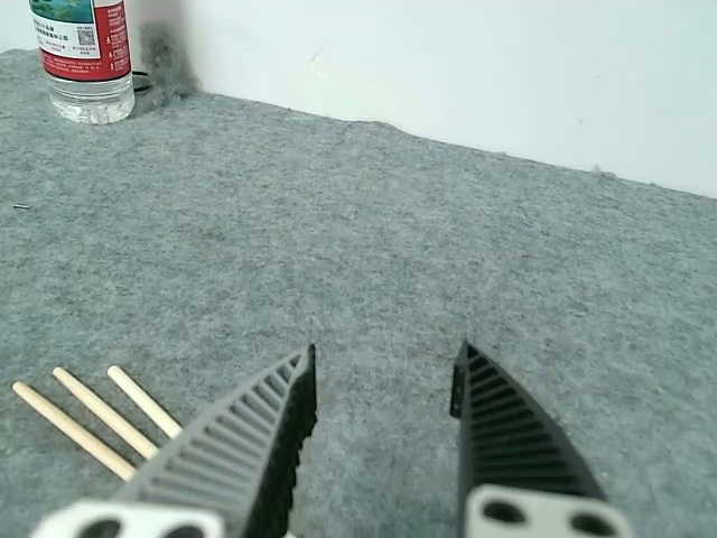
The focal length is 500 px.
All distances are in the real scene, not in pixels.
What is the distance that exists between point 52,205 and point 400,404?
254 millimetres

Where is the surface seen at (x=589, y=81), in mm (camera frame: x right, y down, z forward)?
(178, -143, 387)

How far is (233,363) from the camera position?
246mm

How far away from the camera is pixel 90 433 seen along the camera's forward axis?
0.21 metres

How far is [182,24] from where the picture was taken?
436 millimetres

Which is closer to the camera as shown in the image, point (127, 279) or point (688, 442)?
point (688, 442)

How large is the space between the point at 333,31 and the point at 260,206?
17.1cm

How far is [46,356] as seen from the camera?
24.0cm

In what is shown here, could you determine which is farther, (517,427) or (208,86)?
(208,86)

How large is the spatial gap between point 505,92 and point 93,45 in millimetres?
314

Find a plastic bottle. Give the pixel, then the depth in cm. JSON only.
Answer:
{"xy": [84, 56], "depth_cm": 37.0}

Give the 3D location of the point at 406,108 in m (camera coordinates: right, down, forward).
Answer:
(0.043, -0.138, 0.435)

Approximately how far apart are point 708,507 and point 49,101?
1.700 feet

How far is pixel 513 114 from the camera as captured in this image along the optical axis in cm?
41.6

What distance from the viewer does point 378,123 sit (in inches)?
17.70

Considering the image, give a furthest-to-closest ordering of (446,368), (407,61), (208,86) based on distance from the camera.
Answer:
(208,86) → (407,61) → (446,368)

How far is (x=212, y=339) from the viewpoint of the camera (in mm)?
256

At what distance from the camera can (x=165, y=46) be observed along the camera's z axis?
447 millimetres
